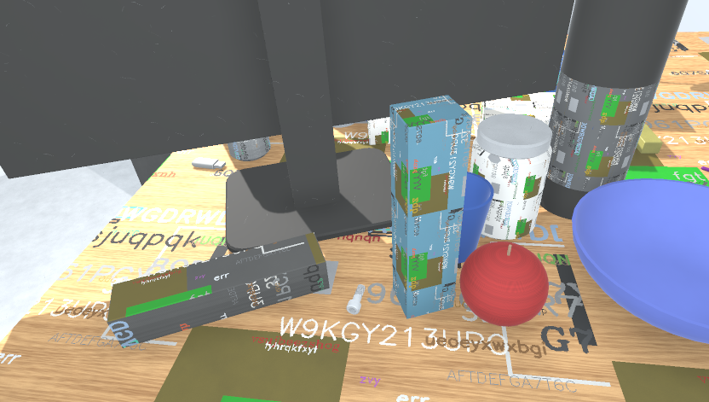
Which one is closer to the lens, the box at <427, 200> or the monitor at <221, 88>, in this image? the box
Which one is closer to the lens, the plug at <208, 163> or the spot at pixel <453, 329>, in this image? the spot at pixel <453, 329>
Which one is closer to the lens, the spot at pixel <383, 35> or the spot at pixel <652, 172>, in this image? the spot at pixel <383, 35>
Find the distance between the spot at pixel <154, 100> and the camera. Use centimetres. roughly 44.8 centimetres
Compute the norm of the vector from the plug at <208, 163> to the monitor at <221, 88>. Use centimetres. roughly 20.1 centimetres
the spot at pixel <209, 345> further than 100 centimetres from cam no
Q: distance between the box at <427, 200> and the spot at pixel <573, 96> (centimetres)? roughly 21.5 centimetres
